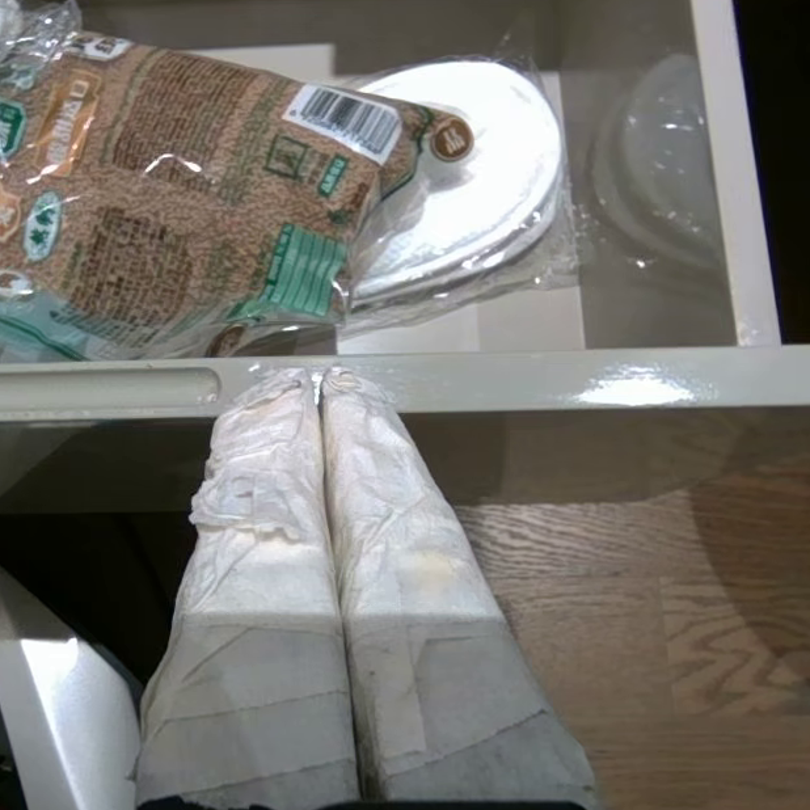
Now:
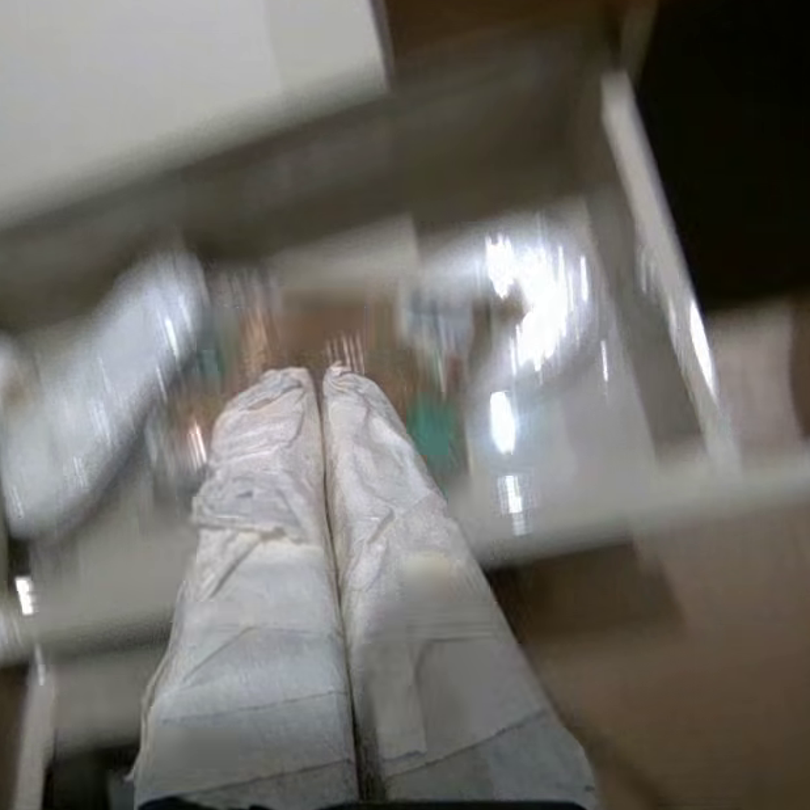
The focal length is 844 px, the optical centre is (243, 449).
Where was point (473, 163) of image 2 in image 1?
out of view
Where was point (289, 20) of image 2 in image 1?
out of view
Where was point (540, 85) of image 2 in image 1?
out of view
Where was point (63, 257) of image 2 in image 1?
out of view
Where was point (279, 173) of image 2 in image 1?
out of view
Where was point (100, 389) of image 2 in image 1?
out of view
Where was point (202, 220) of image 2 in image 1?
out of view
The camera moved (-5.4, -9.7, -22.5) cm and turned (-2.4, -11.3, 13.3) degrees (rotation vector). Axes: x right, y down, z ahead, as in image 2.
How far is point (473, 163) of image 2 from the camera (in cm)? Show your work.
Same point in image 1: out of view, so can't triangulate
Depth by eye ≈ 60.9 cm
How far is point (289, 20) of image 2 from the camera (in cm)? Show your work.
Same point in image 1: out of view, so can't triangulate
Depth by eye ≈ 51.7 cm
